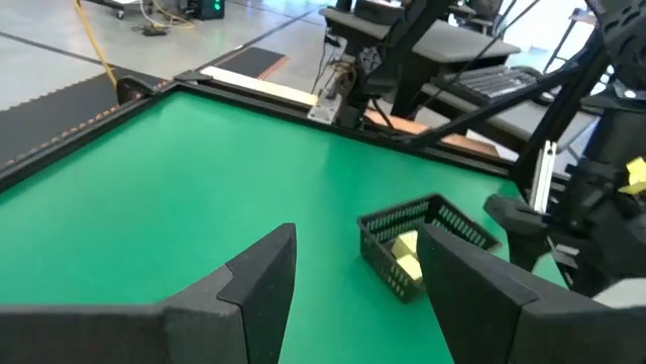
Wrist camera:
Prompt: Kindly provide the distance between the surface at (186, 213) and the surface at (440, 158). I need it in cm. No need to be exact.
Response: 48 centimeters

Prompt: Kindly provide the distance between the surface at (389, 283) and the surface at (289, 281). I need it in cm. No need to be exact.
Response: 31 centimeters

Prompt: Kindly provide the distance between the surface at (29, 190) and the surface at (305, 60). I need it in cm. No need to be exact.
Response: 351 centimeters

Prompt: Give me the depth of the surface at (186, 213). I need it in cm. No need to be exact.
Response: 42 centimeters

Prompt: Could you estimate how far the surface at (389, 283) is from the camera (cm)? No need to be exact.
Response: 38 centimeters

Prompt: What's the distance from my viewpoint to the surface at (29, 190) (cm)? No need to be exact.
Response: 40 centimeters

